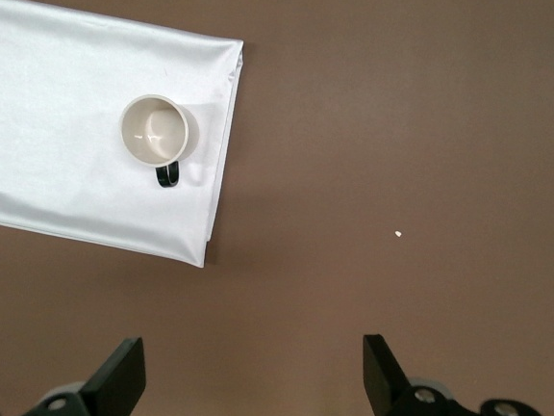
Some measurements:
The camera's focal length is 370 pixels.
**Which would the camera see as farther away: the point at (97, 390) or the cloth at (57, 117)?**
the cloth at (57, 117)

**From this vantage point, how far off is the small pale crumb at (399, 234)? No need to be exact. Write numbers in words.**
fifty-nine centimetres

**How far are the point at (97, 390) and the cloth at (57, 117) from each other? No need to be exact. Write numbers in words.**
fifty-eight centimetres

